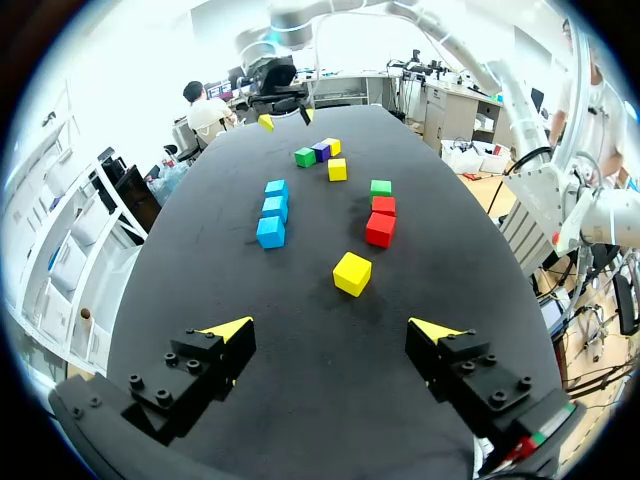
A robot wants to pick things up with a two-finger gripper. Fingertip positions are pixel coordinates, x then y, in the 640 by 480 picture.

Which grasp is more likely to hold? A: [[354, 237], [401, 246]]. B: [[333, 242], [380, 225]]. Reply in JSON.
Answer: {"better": "A", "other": "finger_hits_object"}

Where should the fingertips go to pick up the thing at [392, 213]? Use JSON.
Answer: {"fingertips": [[362, 222], [402, 228]]}

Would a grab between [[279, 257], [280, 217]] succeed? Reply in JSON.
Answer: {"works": false, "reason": "blocked"}

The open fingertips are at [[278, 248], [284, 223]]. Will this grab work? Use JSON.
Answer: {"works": true}

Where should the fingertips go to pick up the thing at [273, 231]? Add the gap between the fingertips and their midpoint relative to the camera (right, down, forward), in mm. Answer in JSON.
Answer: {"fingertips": [[256, 239], [291, 233]], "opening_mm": 52, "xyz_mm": [-78, -11, 287]}

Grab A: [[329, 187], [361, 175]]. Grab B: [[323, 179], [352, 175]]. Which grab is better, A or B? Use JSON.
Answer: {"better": "B", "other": "slips"}

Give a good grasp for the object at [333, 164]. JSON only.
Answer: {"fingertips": [[323, 175], [351, 173]]}

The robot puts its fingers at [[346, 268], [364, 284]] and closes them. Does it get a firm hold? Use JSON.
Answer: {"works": false, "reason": "too_narrow"}

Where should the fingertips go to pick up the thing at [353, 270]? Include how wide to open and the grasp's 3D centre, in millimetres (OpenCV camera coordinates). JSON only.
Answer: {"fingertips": [[333, 268], [373, 289]], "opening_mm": 53, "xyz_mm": [26, 38, 233]}

